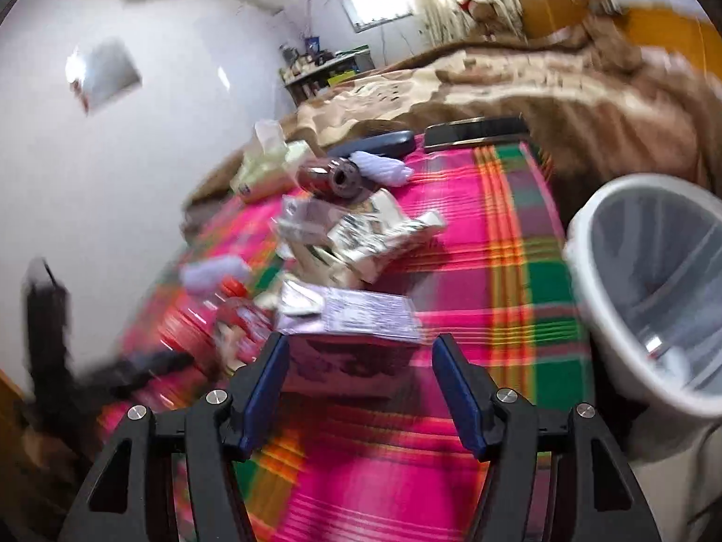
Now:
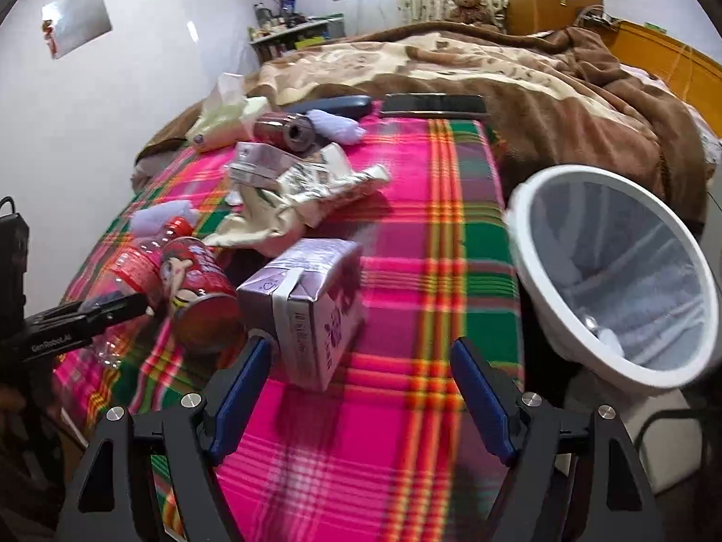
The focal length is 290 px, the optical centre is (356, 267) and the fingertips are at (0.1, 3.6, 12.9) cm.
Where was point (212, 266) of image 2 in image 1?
[267, 332]
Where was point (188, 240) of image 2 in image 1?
[239, 306]
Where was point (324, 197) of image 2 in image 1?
[379, 252]
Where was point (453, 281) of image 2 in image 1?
[519, 331]
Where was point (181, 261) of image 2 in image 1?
[232, 329]
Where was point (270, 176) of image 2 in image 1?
[320, 232]
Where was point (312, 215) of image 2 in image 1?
[369, 272]
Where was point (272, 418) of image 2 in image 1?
[332, 481]
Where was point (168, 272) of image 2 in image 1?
[218, 340]
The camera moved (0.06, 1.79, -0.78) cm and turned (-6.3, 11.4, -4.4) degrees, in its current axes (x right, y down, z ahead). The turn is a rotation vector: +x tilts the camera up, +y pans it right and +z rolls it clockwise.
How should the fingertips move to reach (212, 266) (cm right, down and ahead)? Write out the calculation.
Same point in image 1: (267, 332)
Lens distortion: too large to triangulate
Estimated depth ≈ 17.5 cm
Right of the camera ≈ -9.5 cm
Down from the camera ≈ -0.1 cm
Offset = (right, down, depth) − fingertips = (-9.5, -0.1, 17.5) − (0.1, 3.6, 12.9) = (-9.6, -3.7, 4.6) cm
Between the fingers? no
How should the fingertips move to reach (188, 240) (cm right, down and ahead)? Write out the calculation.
Same point in image 1: (239, 306)
Lens distortion: too large to triangulate
Estimated depth ≈ 18.7 cm
Right of the camera ≈ -12.4 cm
Down from the camera ≈ -2.0 cm
Offset = (right, down, depth) − fingertips = (-12.4, -2.0, 18.7) − (0.1, 3.6, 12.9) = (-12.5, -5.6, 5.8) cm
Between the fingers? no
